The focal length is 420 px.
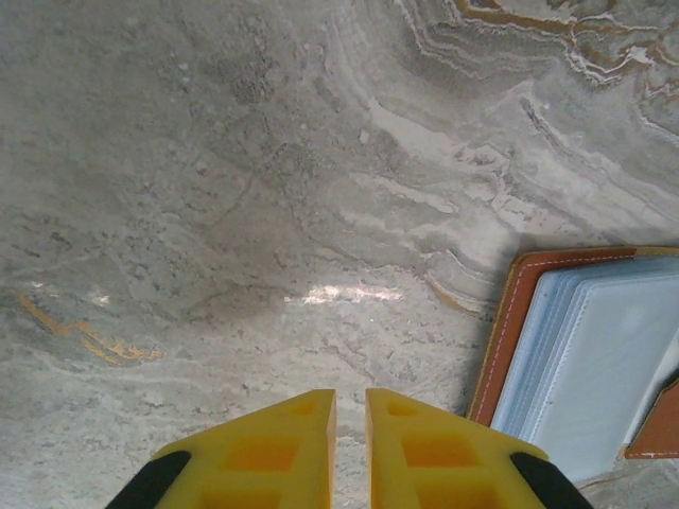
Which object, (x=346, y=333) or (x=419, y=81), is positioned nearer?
(x=419, y=81)

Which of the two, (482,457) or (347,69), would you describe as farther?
(347,69)

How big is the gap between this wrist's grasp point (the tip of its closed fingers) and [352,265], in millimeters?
38

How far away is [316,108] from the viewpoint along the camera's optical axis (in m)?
0.09

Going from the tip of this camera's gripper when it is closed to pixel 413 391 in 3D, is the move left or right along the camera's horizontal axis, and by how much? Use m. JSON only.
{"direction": "right", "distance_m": 0.022}

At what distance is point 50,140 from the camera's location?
0.256 ft

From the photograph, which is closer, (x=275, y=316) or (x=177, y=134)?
(x=177, y=134)

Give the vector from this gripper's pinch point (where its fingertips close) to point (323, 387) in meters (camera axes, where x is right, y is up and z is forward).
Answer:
(-0.008, -0.005, 0.034)

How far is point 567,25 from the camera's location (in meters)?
0.10

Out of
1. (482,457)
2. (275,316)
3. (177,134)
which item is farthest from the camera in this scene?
(275,316)

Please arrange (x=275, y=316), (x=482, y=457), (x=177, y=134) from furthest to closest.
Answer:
1. (x=275, y=316)
2. (x=177, y=134)
3. (x=482, y=457)

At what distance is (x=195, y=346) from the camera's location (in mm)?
106

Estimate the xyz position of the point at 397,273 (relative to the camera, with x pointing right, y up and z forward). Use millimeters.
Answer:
(15, -5, 118)

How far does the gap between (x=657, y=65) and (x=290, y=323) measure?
12.8 cm

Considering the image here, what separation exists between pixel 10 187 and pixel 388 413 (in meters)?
0.08

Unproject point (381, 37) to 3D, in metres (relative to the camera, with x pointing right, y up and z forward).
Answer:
(0.008, 0.048, 0.090)

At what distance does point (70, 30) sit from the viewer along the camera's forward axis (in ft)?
0.24

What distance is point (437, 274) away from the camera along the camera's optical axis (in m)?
0.12

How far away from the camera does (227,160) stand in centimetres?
9.0

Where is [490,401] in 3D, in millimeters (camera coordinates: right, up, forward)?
(51, -51, 144)

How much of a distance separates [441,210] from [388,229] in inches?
0.64

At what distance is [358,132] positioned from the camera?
0.320 feet

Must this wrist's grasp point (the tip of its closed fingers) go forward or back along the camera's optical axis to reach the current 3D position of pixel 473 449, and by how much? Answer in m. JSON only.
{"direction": "back", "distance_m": 0.028}

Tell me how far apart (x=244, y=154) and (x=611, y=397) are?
0.16m

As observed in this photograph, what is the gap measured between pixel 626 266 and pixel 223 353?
0.428 feet

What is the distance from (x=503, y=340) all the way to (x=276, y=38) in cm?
10.9

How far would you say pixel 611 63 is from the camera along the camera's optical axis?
113mm
